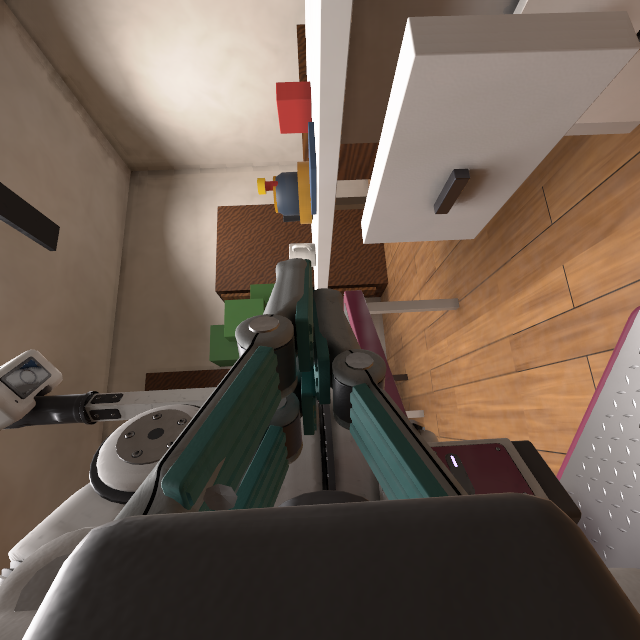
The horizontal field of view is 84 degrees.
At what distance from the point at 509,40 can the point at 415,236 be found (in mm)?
318

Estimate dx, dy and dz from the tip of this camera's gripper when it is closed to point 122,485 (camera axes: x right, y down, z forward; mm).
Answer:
(-158, 132, 155)

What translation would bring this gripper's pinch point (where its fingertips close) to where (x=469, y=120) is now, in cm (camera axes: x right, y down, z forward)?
(16.1, -21.4, 23.9)

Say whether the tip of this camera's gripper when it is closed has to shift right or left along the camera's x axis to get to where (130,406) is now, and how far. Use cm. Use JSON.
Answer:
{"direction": "left", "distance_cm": 28.3}

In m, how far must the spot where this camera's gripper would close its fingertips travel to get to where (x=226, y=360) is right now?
2.87

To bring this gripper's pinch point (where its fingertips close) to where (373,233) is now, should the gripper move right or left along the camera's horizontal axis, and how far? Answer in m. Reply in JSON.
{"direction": "right", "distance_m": 0.093}

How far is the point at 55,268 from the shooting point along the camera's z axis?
9.691 feet

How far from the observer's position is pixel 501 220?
1.41 m

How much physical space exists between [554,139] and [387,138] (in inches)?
7.54

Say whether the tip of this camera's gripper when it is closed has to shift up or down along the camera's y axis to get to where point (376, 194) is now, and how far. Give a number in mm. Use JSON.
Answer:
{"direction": "up", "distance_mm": 177}

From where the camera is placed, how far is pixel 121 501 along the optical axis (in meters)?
0.28

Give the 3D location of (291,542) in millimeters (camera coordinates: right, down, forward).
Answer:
(-2, 13, 20)

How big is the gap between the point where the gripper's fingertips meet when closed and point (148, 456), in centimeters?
25.1

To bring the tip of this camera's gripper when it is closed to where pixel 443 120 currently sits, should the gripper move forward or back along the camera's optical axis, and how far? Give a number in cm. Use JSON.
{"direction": "forward", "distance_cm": 23.7}

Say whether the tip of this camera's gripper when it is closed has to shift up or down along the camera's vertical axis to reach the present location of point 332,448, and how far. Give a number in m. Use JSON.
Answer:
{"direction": "down", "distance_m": 0.102}

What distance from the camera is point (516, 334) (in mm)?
1342

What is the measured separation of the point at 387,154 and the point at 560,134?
19.4 cm

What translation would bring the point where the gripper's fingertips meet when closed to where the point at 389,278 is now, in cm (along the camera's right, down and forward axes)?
(67.8, -40.6, 328.4)

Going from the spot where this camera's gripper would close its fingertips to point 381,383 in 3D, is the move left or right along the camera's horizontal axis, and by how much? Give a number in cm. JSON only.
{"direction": "right", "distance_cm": 1.9}

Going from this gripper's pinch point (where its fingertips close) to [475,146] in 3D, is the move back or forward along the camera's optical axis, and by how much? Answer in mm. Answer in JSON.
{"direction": "forward", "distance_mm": 276}
